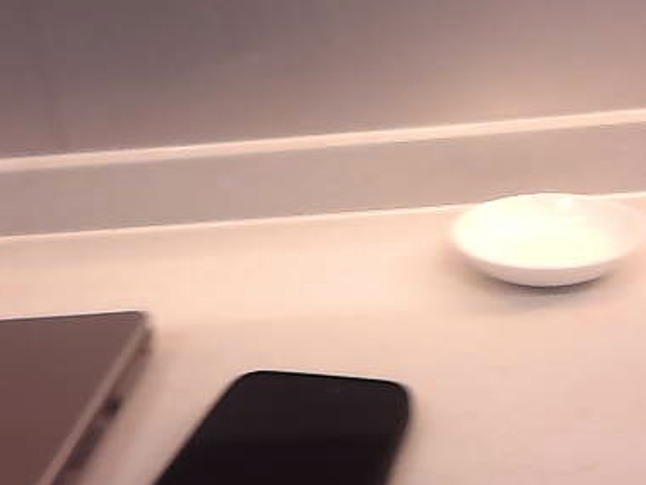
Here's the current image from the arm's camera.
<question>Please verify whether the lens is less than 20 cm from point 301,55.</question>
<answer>No</answer>
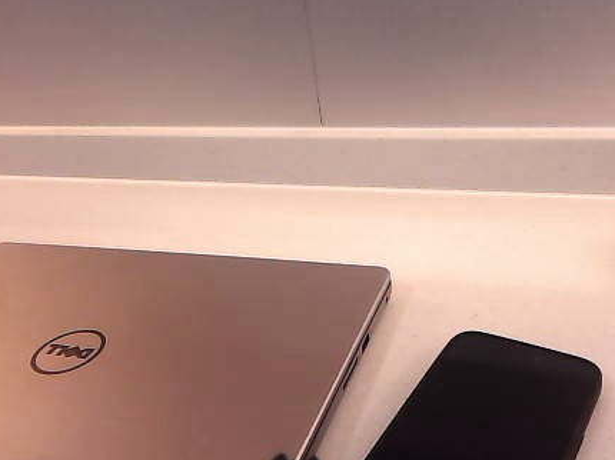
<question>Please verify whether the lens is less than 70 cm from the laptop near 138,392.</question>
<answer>Yes</answer>
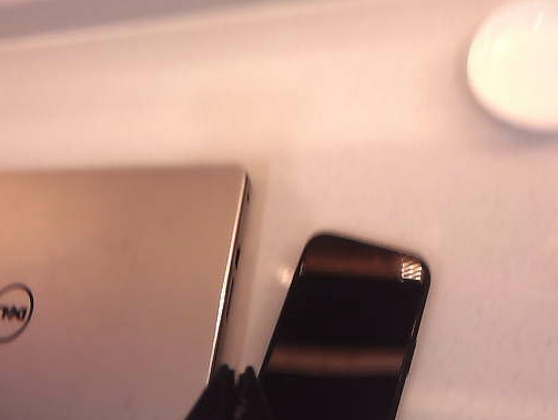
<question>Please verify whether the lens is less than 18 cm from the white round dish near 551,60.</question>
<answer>No</answer>
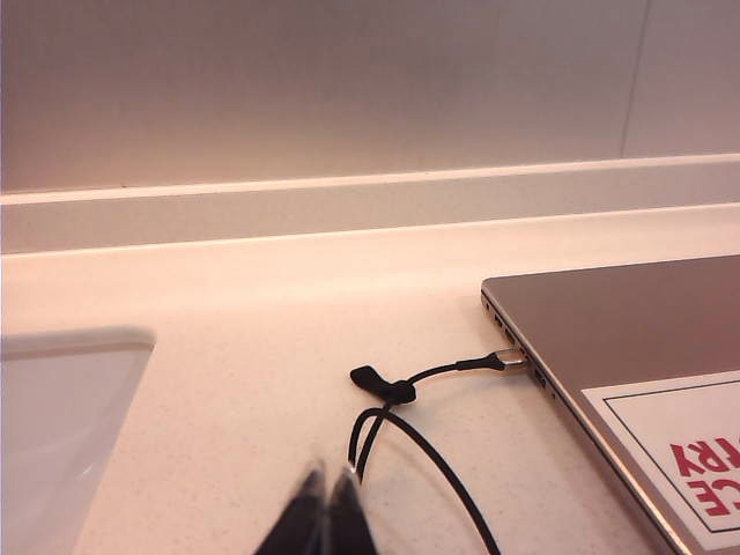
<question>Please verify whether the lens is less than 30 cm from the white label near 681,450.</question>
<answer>Yes</answer>
